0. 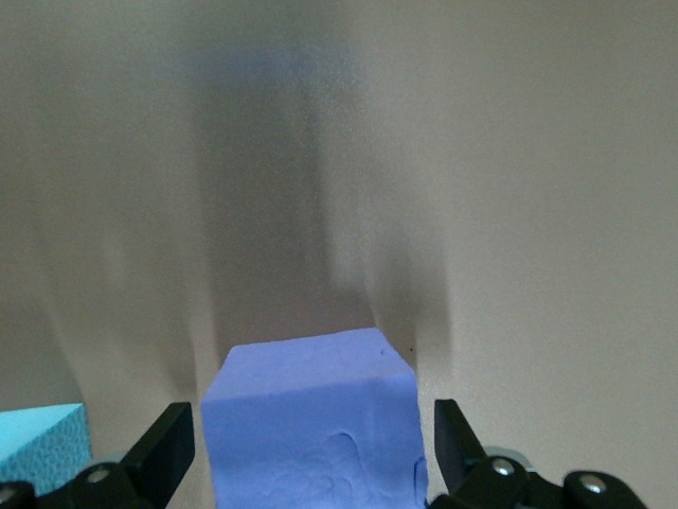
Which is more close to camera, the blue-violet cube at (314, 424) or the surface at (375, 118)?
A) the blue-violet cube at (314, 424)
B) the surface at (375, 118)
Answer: A) the blue-violet cube at (314, 424)
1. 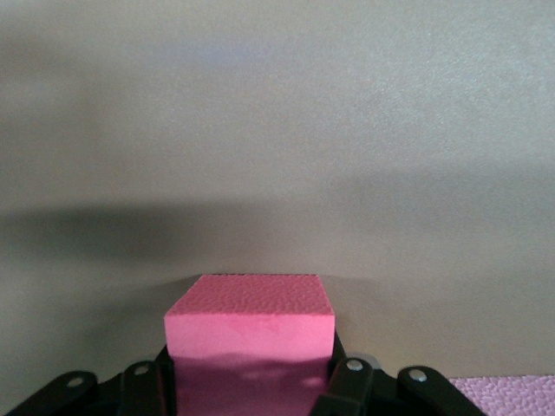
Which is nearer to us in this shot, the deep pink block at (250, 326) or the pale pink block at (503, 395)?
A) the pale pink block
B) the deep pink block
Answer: B) the deep pink block
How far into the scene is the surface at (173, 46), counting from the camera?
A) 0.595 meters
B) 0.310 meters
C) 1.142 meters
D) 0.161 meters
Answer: D) 0.161 meters
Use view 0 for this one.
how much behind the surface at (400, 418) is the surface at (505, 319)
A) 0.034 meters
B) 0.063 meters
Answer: B) 0.063 meters
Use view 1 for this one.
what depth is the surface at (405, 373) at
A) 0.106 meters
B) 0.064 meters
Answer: A) 0.106 meters
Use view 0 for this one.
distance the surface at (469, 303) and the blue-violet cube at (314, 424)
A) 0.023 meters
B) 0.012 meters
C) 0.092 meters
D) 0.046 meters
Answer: C) 0.092 meters
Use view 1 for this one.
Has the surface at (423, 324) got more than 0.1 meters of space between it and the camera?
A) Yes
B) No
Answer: A) Yes
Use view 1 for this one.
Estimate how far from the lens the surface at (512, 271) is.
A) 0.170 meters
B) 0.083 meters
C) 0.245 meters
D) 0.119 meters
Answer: A) 0.170 meters
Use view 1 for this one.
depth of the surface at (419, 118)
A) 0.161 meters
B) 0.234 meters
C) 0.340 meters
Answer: A) 0.161 meters
